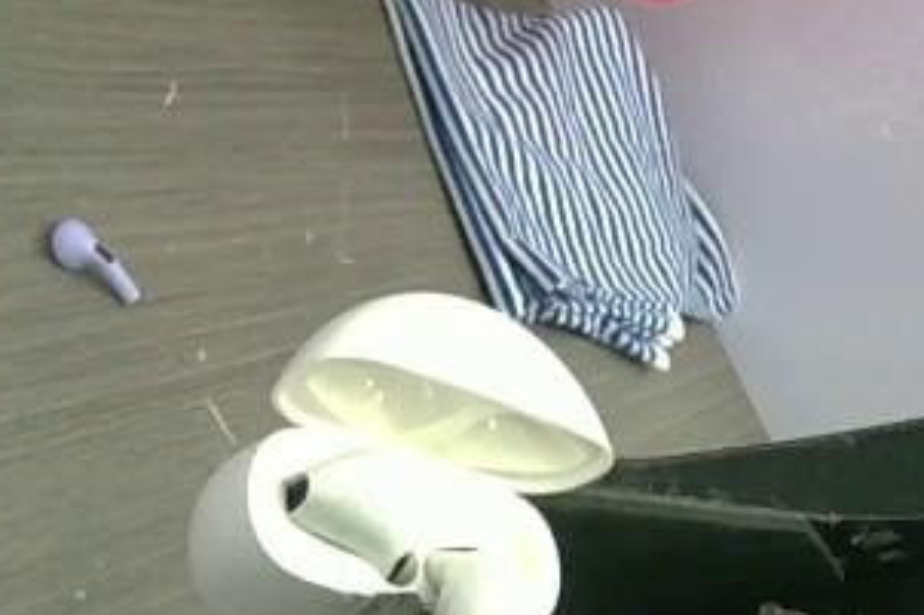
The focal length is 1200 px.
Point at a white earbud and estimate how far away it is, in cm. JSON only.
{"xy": [439, 530], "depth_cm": 14.4}
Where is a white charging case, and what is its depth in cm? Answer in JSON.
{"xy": [439, 377], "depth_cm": 14.0}
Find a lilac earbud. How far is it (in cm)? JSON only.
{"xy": [71, 246], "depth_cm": 37.7}
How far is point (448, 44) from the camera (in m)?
0.60
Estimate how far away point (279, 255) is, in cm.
46.0
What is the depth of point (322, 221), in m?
0.49
